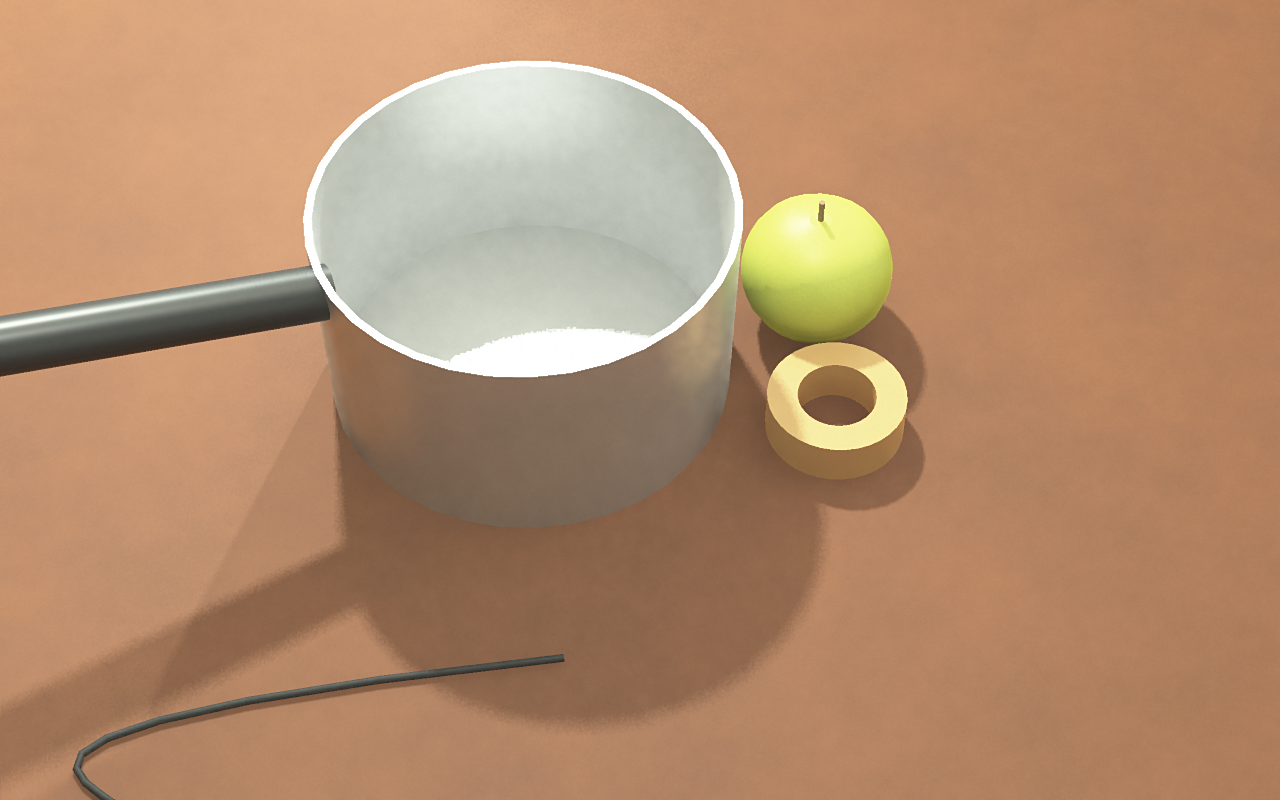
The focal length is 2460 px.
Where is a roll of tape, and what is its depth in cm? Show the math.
Position in the image: (832, 442)
Opposite edges: (766, 406), (905, 415)
Apparent size = √((905 - 766)² + (415 - 406)²) = 139 px
Real size ≈ 5.6 cm
Distance from the camera = focal length × real size / apparent size = 2460 × 5.6 / 139 = 99.1 cm
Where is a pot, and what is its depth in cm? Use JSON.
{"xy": [489, 276], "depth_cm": 105.3}
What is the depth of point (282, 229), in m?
1.076
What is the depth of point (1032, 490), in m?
0.984
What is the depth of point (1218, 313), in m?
1.045
